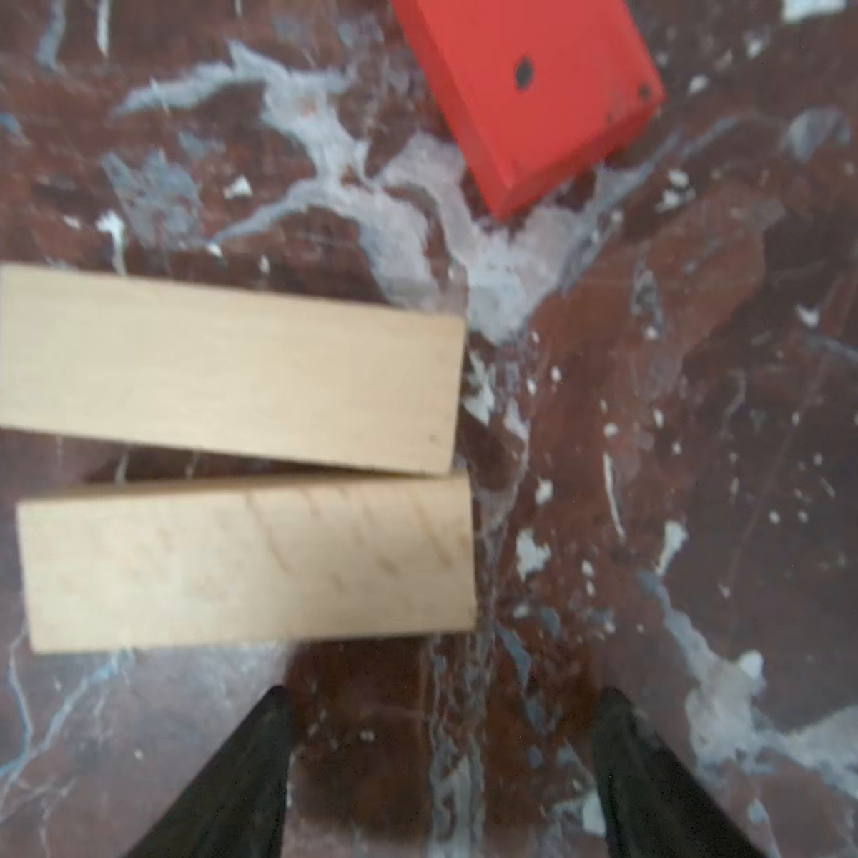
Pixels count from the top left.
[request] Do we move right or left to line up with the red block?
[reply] right
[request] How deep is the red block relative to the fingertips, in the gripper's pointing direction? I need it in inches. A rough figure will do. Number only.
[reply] 1
